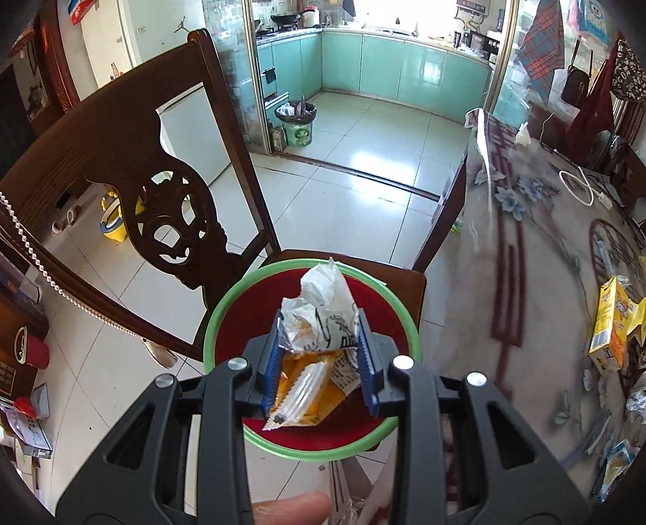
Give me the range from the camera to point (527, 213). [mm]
approx. 263 mm
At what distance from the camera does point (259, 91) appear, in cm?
approx. 121.6 cm
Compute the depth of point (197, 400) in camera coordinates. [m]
approx. 0.061 m
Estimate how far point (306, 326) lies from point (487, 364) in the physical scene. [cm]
approx. 17.5 cm
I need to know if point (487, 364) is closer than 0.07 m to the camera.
no
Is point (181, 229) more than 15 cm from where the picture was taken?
yes
